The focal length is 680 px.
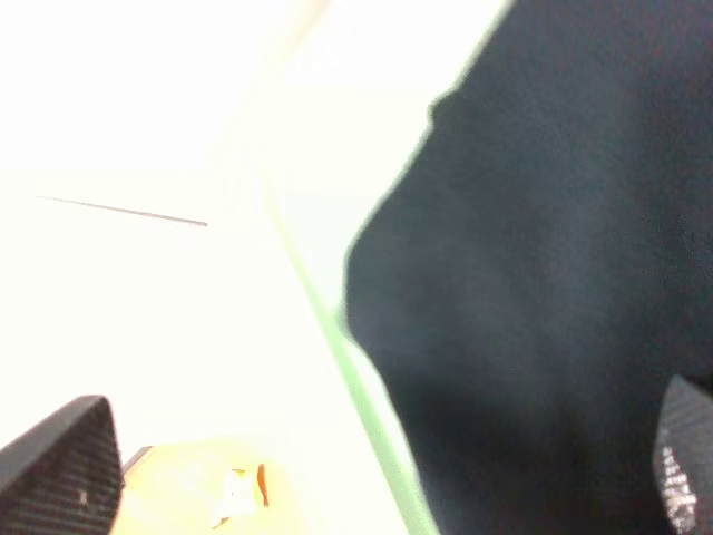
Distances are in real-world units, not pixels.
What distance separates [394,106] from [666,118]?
0.321 ft

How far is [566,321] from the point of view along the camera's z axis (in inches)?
7.49

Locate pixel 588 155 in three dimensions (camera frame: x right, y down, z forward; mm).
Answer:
(66, -30, 192)

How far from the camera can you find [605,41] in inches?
7.51

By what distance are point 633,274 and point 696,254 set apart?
0.62 inches

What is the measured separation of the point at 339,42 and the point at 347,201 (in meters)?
0.064

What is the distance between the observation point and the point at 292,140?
0.923 feet

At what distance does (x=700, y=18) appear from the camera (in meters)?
0.176

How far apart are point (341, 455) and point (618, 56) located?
0.162 m

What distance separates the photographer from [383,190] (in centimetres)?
24.7

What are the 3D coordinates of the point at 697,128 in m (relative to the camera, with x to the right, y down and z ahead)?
(0.087, -0.034, 0.174)

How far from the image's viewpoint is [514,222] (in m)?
0.205

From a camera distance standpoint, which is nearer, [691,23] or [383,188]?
[691,23]

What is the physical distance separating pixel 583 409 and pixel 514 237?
0.053 meters

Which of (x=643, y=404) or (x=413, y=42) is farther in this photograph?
(x=413, y=42)

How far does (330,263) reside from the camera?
26.1 cm

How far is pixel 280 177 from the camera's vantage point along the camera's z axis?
28.4 cm

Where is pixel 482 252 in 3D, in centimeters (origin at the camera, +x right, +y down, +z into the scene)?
(4.0, -0.4, 21.0)

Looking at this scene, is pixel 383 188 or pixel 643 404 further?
pixel 383 188

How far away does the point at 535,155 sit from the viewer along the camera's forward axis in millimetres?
203

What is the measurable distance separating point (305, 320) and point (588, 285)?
117 mm
